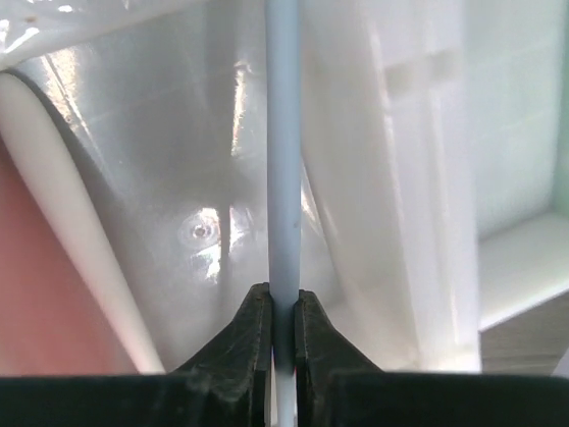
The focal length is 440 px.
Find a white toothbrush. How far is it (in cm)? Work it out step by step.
Position in the image: (40, 153)
Edges: (56, 235), (96, 215)
Span in pixels = √((96 - 56)² + (235 - 215)²) = 45 px
Physical span ≈ 1.3 cm
Depth = focal length · physical span / span in pixels = 440 · 1.3 / 45 = 12.7 cm
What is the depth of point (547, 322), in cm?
28.4
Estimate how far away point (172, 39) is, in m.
0.14
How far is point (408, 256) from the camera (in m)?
0.11
